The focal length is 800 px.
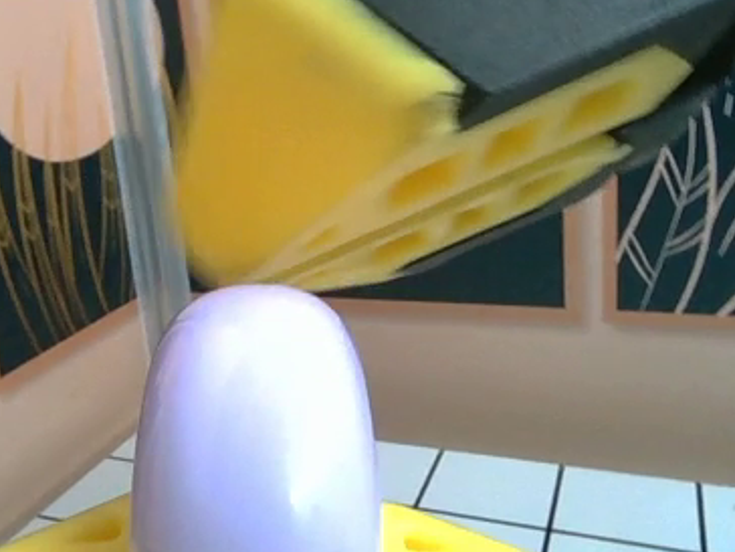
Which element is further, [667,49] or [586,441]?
[586,441]

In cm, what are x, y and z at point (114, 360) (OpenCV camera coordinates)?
(-26.1, 8.8, 79.9)

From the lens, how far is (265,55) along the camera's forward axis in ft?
0.28

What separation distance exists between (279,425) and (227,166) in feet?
0.13

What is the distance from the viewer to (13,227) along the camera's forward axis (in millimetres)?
653

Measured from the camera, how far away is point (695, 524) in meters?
0.61

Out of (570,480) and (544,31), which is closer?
(544,31)

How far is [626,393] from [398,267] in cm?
65.5

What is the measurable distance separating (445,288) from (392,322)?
64mm

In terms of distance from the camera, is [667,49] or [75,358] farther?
[75,358]

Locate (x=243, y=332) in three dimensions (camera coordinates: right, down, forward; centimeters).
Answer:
(-1.1, 0.5, 6.8)

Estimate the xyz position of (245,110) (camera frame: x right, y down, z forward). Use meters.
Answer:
(-0.014, -0.019, 0.089)

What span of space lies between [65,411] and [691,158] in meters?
0.58

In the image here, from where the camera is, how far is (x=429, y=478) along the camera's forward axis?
685 mm

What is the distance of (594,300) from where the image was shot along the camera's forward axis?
0.72m

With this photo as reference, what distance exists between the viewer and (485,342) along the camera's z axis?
764 millimetres

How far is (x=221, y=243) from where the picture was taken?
0.10 metres

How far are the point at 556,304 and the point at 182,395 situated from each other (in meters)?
0.69

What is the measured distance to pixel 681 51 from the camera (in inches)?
3.78

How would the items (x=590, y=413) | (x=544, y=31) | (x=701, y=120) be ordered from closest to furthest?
1. (x=544, y=31)
2. (x=701, y=120)
3. (x=590, y=413)

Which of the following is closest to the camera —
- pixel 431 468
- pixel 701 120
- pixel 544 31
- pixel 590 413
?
pixel 544 31

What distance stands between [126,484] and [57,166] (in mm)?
294

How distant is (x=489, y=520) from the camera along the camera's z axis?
2.047 feet
